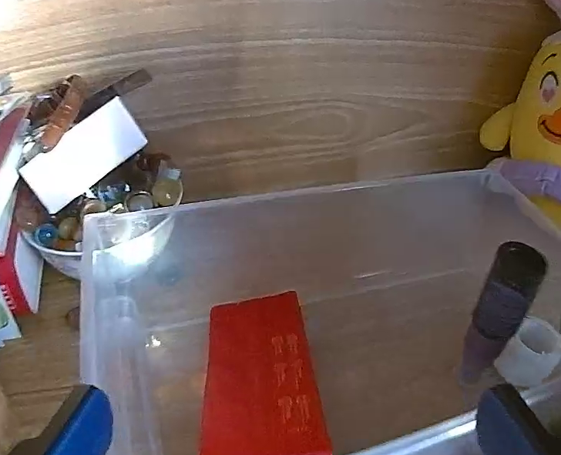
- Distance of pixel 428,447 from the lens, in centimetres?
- about 14.3 cm
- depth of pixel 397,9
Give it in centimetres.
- about 33.2 cm
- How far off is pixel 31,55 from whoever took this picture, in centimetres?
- about 27.3 cm
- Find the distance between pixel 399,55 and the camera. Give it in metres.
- about 0.356 m
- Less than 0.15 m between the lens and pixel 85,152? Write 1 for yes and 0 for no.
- 0
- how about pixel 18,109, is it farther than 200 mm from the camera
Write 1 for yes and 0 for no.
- 1
